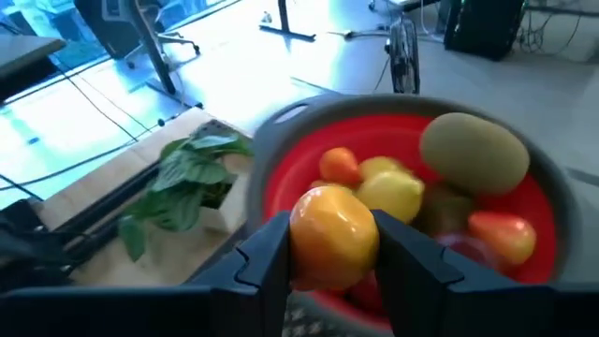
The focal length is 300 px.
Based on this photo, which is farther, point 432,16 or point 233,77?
point 432,16

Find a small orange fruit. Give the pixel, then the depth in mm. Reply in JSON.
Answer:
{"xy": [334, 232], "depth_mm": 89}

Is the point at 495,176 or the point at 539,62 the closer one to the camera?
the point at 495,176

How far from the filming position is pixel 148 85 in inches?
98.20

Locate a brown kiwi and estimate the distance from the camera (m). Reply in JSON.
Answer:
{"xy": [473, 151], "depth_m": 0.199}

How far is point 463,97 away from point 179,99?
2040 millimetres

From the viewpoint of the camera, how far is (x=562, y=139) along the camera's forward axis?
164.8 centimetres

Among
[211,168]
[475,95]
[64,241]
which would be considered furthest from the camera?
[475,95]

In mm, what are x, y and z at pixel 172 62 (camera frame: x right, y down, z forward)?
(-1203, -964, 2739)

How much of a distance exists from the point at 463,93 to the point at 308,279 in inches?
91.11

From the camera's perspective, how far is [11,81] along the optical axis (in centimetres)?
61.9

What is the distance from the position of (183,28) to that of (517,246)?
12.212ft

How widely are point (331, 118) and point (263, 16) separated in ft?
11.521

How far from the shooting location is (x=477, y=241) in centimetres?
16.2

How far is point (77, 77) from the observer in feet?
9.112

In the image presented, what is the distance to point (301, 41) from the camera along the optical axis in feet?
9.311

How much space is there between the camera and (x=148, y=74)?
2.608m

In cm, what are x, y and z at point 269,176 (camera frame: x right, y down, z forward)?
(-2.6, 0.5, 21.8)

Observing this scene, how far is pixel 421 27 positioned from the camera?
2.845 meters
